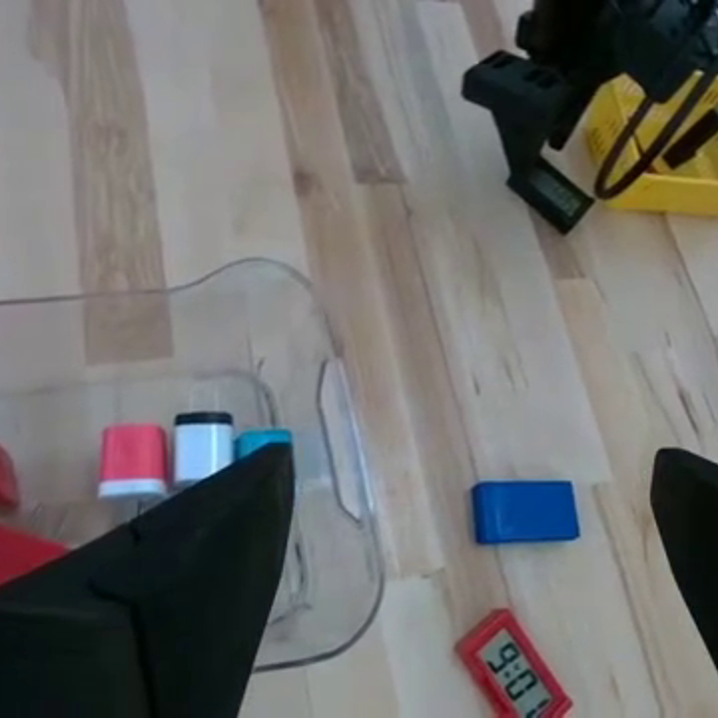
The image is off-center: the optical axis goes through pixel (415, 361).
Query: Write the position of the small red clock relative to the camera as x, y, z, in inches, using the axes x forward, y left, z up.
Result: (13.8, -2.1, -6.6)
